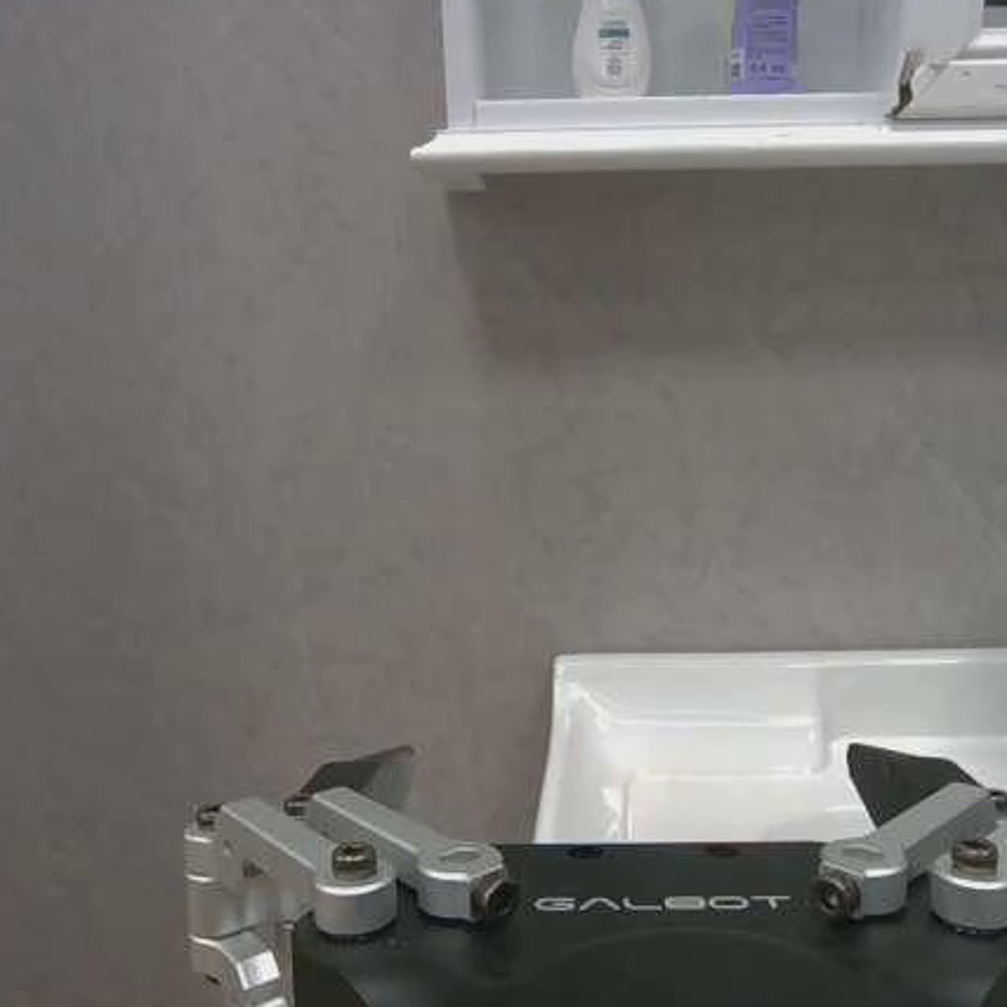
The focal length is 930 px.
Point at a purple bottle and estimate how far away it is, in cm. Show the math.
Position in the image: (765, 20)
Edge pixels: (732, 33), (795, 33)
Apparent size = 795 - 732 = 63 px
Real size ≈ 3.9 cm
Depth = focal length × real size / apparent size = 930 × 3.9 / 63 = 57.6 cm
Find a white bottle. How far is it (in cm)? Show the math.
Position in the image: (614, 55)
Edge pixels: (576, 34), (647, 34)
Apparent size = 647 - 576 = 71 px
Real size ≈ 4.4 cm
Depth = focal length × real size / apparent size = 930 × 4.4 / 71 = 57.6 cm
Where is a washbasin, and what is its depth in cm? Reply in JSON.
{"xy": [670, 748], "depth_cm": 72.3}
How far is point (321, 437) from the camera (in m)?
0.74
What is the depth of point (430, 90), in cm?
67.1
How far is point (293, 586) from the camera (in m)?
0.77
